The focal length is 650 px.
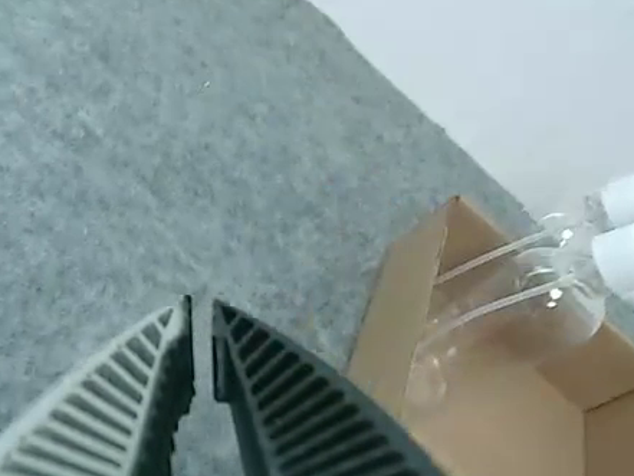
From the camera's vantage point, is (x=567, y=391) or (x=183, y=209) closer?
(x=183, y=209)

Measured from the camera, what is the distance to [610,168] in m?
0.46

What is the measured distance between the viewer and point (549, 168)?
18.81 inches

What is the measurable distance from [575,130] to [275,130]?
247mm

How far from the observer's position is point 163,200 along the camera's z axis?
250 millimetres

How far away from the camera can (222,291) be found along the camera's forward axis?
24.4cm

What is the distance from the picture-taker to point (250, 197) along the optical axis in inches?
10.92

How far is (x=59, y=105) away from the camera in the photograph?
0.25m

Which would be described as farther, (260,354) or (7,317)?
(7,317)

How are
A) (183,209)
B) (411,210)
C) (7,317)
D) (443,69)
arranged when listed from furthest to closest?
(443,69), (411,210), (183,209), (7,317)

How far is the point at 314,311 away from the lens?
26.3cm

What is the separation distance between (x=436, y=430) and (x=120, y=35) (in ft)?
0.73

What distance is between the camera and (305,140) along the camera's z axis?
318 millimetres

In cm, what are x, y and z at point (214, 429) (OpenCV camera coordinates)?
(-3.4, 6.4, 21.4)

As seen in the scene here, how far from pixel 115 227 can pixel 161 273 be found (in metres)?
0.02

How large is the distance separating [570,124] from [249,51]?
24.3 cm

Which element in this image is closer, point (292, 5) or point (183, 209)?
point (183, 209)

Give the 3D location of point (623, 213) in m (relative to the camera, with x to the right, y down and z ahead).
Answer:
(0.120, -0.010, 0.266)

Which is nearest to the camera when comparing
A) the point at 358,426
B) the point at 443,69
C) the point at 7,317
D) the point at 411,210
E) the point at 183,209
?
the point at 358,426

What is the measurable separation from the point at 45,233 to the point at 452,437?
0.623 feet

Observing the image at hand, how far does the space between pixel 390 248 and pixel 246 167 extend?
0.08 metres

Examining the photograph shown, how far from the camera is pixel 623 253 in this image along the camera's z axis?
9.78 inches

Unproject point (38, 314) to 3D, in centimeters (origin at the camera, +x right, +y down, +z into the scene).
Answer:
(-8.9, 2.4, 20.2)
